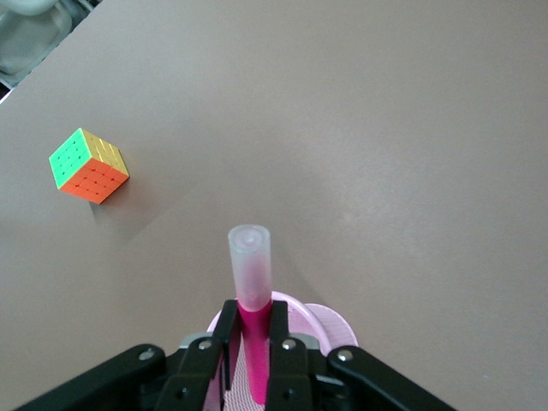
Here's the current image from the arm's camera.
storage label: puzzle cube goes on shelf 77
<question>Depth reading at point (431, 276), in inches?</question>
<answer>10.4 in</answer>
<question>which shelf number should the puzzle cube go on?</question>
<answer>shelf 77</answer>
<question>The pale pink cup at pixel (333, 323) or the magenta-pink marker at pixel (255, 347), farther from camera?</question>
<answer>The pale pink cup</answer>
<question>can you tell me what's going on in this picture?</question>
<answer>a black gripper is holding a bright pink tube-shaped thing with a clear, frosted top, and there's a pale pink round item behind it. a colourful puzzle cube sits on a plain grey surface. part of a greyish container pokes into one corner.</answer>
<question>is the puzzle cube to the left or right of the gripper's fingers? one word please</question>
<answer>left</answer>
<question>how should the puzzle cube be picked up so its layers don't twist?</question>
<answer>grip opposite faces squarely and gently</answer>
